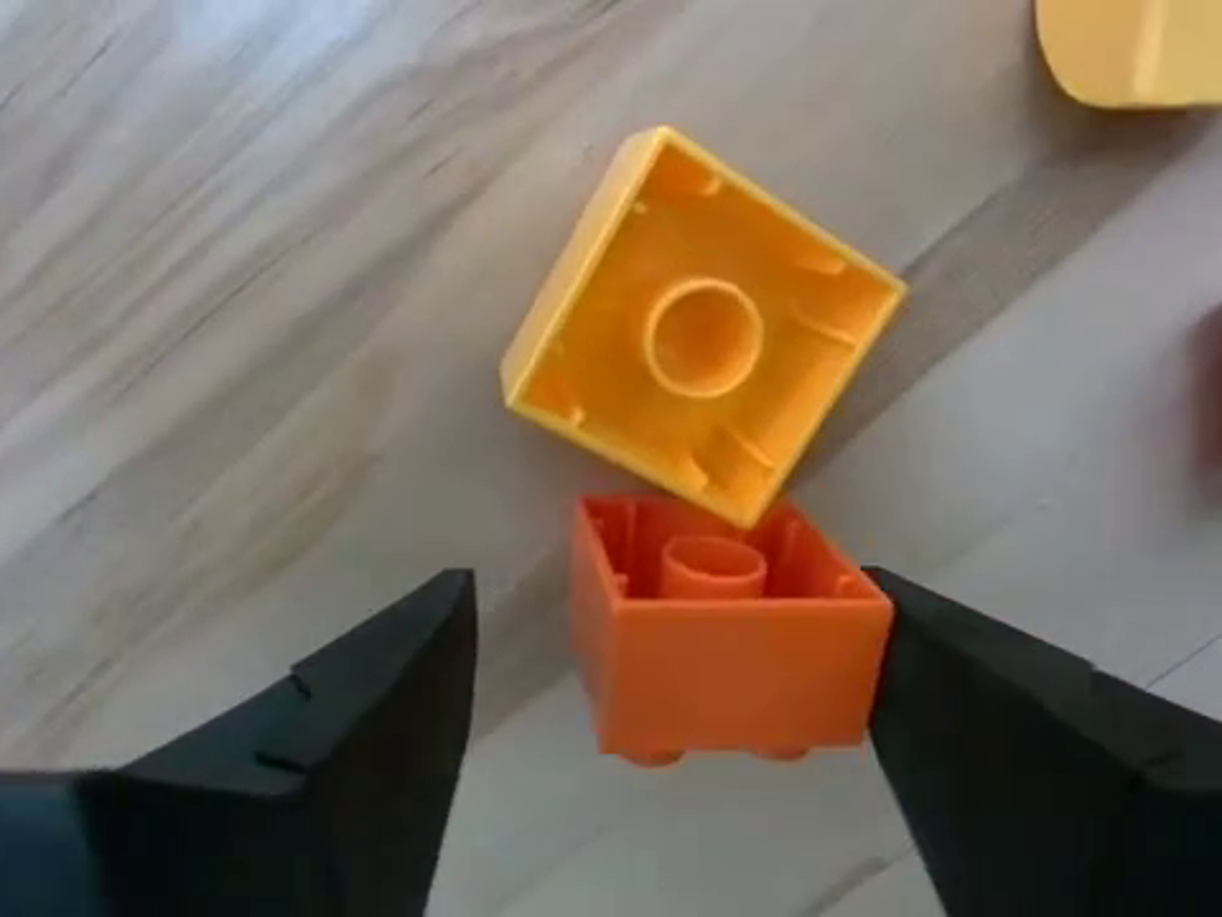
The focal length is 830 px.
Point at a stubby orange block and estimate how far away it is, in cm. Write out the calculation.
Location: (709, 314)
Edges: (617, 462), (774, 200)
Apparent size = √((774 - 617)² + (462 - 200)²) = 305 px
Real size ≈ 3.3 cm
Depth = focal length · real size / apparent size = 830 · 3.3 / 305 = 9.0 cm
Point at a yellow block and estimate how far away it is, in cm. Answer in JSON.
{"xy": [1139, 52], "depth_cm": 8.8}
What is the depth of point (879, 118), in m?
0.104
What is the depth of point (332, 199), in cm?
9.9
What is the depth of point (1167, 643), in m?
0.142
